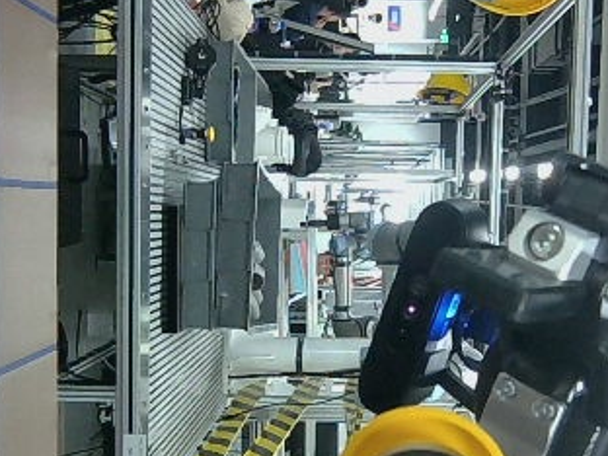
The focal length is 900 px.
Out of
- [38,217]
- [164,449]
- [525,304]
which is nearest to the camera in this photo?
[525,304]

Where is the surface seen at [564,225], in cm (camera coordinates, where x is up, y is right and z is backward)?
(0.1, 6.1, -20.9)

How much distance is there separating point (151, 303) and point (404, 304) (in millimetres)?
1690

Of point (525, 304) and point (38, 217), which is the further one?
point (38, 217)

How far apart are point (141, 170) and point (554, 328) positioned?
174.1 centimetres

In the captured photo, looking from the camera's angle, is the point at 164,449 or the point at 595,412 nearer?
the point at 595,412

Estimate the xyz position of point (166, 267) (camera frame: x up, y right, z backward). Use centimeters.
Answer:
(-9.4, -32.1, -212.9)

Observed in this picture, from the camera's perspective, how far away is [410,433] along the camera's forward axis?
0.189 metres

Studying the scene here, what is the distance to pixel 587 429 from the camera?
23.9 centimetres

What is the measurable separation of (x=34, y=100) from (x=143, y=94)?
2.233 ft

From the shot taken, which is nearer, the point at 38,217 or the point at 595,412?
the point at 595,412

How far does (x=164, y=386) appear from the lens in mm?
2115

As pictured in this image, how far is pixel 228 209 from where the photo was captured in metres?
2.271

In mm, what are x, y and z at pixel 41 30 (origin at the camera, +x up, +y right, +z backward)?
(275, -366, -1298)

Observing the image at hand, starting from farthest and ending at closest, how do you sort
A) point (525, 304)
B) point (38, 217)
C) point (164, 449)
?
point (164, 449) > point (38, 217) > point (525, 304)

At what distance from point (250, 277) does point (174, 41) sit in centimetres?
59.9

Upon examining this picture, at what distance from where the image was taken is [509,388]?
0.827ft

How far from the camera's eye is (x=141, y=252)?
6.301 feet

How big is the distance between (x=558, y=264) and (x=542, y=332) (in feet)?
0.182

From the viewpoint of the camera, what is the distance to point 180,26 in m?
2.273

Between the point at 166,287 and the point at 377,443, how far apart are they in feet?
6.452

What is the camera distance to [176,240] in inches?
87.72

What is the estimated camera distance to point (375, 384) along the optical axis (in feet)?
1.126
